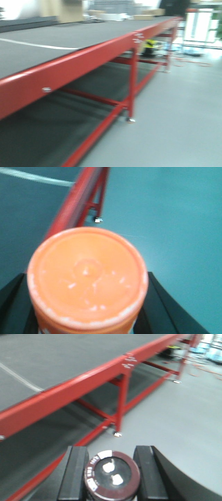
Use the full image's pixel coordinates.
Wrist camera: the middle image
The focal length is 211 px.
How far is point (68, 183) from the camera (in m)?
0.639
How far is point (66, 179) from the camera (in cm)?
65.4
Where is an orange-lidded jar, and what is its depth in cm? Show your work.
Position in the image: (87, 274)
Opposite edges: (27, 282), (148, 282)
Span in pixels = 148 - 27 = 121 px
Physical span ~ 5.0 cm
Depth = focal length * physical span / span in pixels = 211 * 5.0 / 121 = 8.7 cm
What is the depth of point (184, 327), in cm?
7.4
